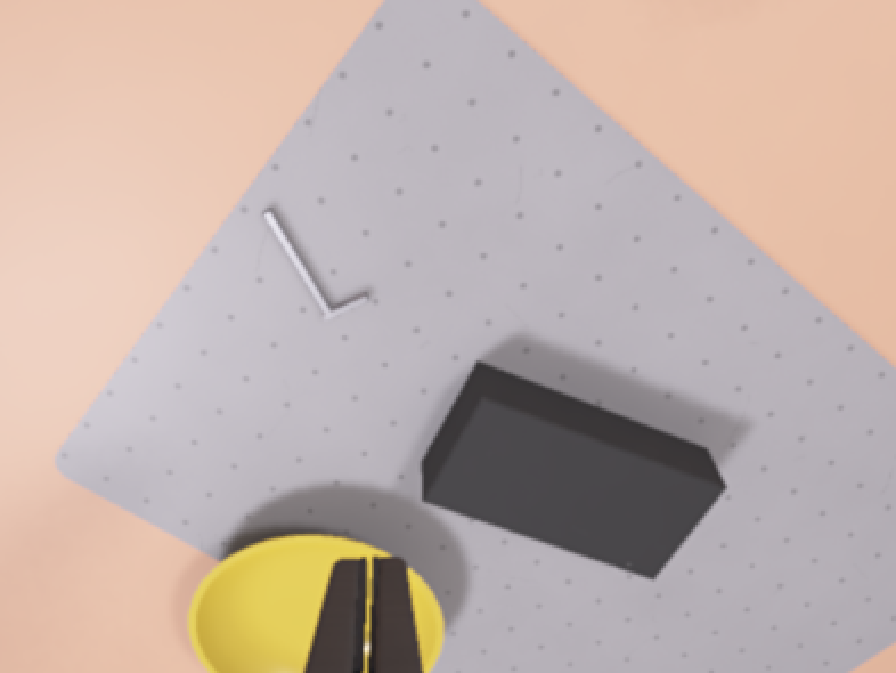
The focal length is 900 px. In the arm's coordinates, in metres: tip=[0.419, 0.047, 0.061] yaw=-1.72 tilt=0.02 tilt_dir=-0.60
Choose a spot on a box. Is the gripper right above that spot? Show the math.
Box: at (568, 473)
Where the gripper would land: (381, 246)
Offset right in the picture ≈ 0.061 m
Offset up in the picture ≈ -0.074 m
Picture right, in the arm's axes = (cos(yaw), sin(yaw)) = (cos(-1.72), sin(-1.72)) = (-0.149, -0.989)
Picture up, in the arm's axes = (-sin(yaw), cos(yaw)) = (0.989, -0.149)
Move = offset right · picture right + offset up · picture up = 0.061 · (-0.149, -0.989) + (-0.074) · (0.989, -0.149) = (-0.082, -0.049) m
Target = tip + move = (0.419, 0.047) + (-0.082, -0.049) = (0.337, -0.002) m
Length of the move = √((-0.082)² + (-0.049)²) = 0.096 m
Lined up (within 0.02 m)? 0.096 ≥ 0.02, so no
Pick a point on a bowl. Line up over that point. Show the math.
Bowl: at (279, 612)
Where the gripper would land: (381, 246)
Offset right in the picture ≈ -0.050 m
Offset up in the picture ≈ -0.157 m
Picture right, in the arm's axes = (cos(yaw), sin(yaw)) = (cos(-1.72), sin(-1.72)) = (-0.149, -0.989)
Picture up, in the arm's axes = (-sin(yaw), cos(yaw)) = (0.989, -0.149)
Move = offset right · picture right + offset up · picture up = -0.050 · (-0.149, -0.989) + (-0.157) · (0.989, -0.149) = (-0.148, 0.073) m
Target = tip + move = (0.419, 0.047) + (-0.148, 0.073) = (0.271, 0.120) m
Length of the move = √((-0.148)² + 0.073²) = 0.165 m
Already lined up (within 0.02 m)? 0.165 ≥ 0.02, so no
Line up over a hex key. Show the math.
Hex key: at (306, 272)
Where the gripper would land: (381, 246)
Offset right in the picture ≈ -0.024 m
Offset up in the picture ≈ -0.006 m
Picture right, in the arm's axes = (cos(yaw), sin(yaw)) = (cos(-1.72), sin(-1.72)) = (-0.149, -0.989)
Picture up, in the arm's axes = (-sin(yaw), cos(yaw)) = (0.989, -0.149)
Move = offset right · picture right + offset up · picture up = -0.024 · (-0.149, -0.989) + (-0.006) · (0.989, -0.149) = (-0.002, 0.025) m
Target = tip + move = (0.419, 0.047) + (-0.002, 0.025) = (0.417, 0.072) m
Length of the move = √((-0.002)² + 0.025²) = 0.025 m
Already lined up (within 0.02 m)? 0.025 ≥ 0.02, so no
